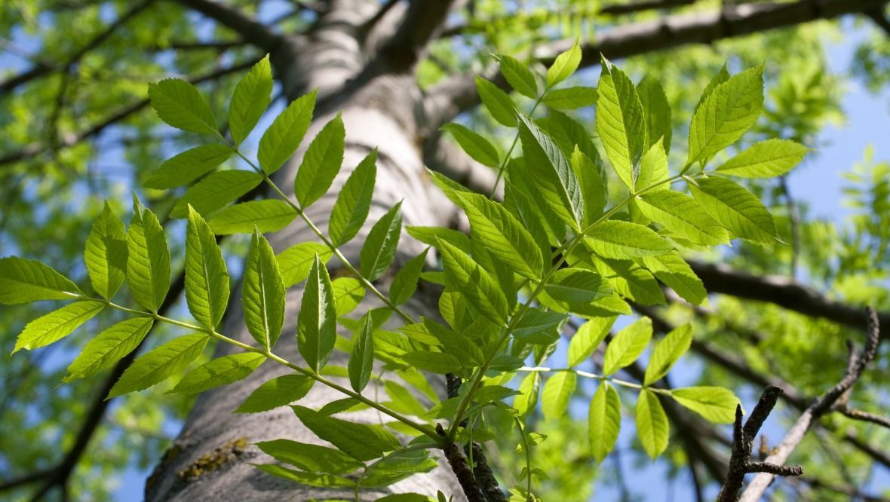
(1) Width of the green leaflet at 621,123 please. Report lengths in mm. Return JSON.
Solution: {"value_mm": 25}
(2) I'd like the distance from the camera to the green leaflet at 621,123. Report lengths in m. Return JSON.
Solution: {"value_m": 0.459}
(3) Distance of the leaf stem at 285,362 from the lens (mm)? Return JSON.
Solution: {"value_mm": 447}
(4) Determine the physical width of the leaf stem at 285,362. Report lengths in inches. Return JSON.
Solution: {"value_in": 0.1}
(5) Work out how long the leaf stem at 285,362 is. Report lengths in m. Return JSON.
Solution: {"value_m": 0.196}
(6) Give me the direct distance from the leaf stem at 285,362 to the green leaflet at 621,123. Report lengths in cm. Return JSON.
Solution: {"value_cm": 21.1}
